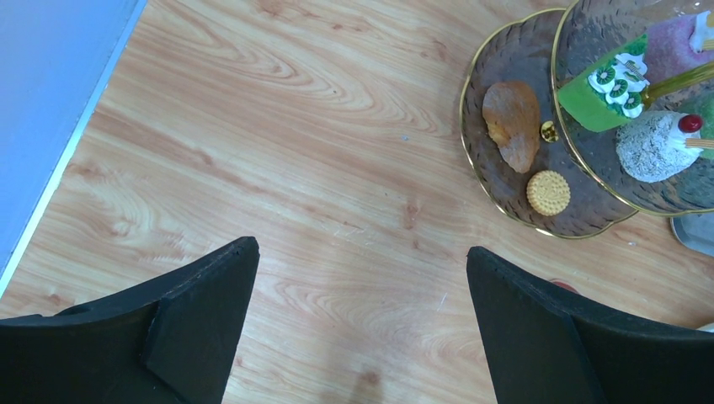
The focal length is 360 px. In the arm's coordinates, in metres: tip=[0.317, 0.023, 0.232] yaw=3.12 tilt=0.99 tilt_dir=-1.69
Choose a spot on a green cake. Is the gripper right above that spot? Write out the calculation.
Green cake: at (601, 97)
Going straight down, the gripper lands at: (332, 247)
Error right in the image: about 0.177 m
Error up in the image: about 0.109 m
Image right, in the arm's axes = (cos(yaw), sin(yaw)) = (cos(3.12), sin(3.12)) = (-1.000, 0.022)
Image up, in the arm's axes = (-sin(yaw), cos(yaw)) = (-0.022, -1.000)
Move = error right * image right + error up * image up = 0.177 * (-1.000, 0.022) + 0.109 * (-0.022, -1.000) = (-0.179, -0.105) m
Target = tip + move = (0.317, 0.023) + (-0.179, -0.105) = (0.138, -0.082) m
Distance to move = sqrt((-0.179)^2 + (-0.105)^2) = 0.208 m
Lined up (within 0.02 m)? 0.208 >= 0.02, so no
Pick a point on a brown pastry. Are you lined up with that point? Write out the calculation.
Brown pastry: at (512, 109)
Going straight down, the gripper lands at: (332, 247)
Error right in the image: about 0.179 m
Error up in the image: about 0.144 m
Image right, in the arm's axes = (cos(yaw), sin(yaw)) = (cos(3.12), sin(3.12)) = (-1.000, 0.022)
Image up, in the arm's axes = (-sin(yaw), cos(yaw)) = (-0.022, -1.000)
Move = error right * image right + error up * image up = 0.179 * (-1.000, 0.022) + 0.144 * (-0.022, -1.000) = (-0.182, -0.140) m
Target = tip + move = (0.317, 0.023) + (-0.182, -0.140) = (0.135, -0.117) m
Distance to move = sqrt((-0.182)^2 + (-0.140)^2) = 0.230 m
Lined up (within 0.02 m)? 0.230 >= 0.02, so no
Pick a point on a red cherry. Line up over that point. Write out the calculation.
Red cherry: at (690, 122)
Going straight down, the gripper lands at: (332, 247)
Error right in the image: about 0.245 m
Error up in the image: about 0.094 m
Image right, in the arm's axes = (cos(yaw), sin(yaw)) = (cos(3.12), sin(3.12)) = (-1.000, 0.022)
Image up, in the arm's axes = (-sin(yaw), cos(yaw)) = (-0.022, -1.000)
Move = error right * image right + error up * image up = 0.245 * (-1.000, 0.022) + 0.094 * (-0.022, -1.000) = (-0.247, -0.089) m
Target = tip + move = (0.317, 0.023) + (-0.247, -0.089) = (0.070, -0.066) m
Distance to move = sqrt((-0.247)^2 + (-0.089)^2) = 0.263 m
Lined up already (within 0.02 m)? 0.263 >= 0.02, so no
